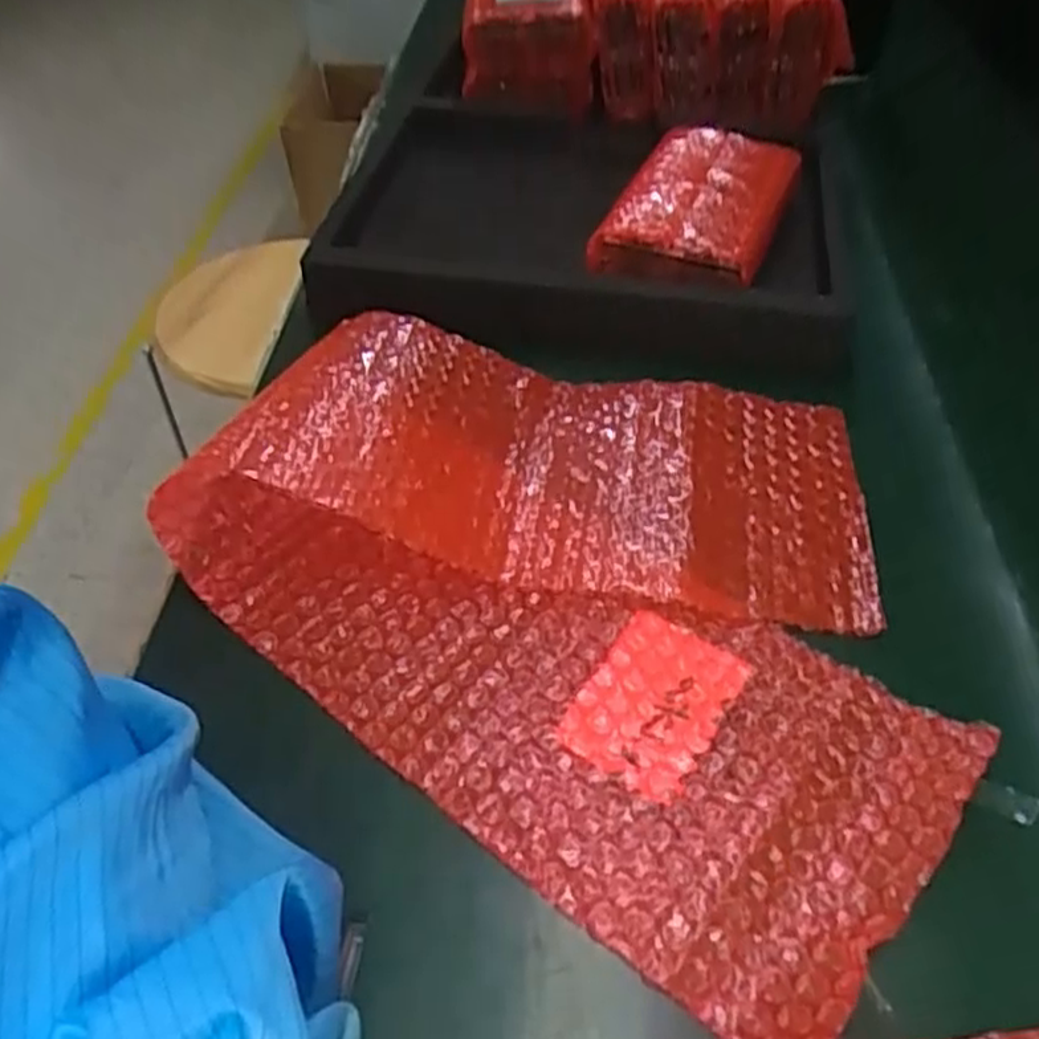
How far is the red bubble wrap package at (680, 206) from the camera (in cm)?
51.5
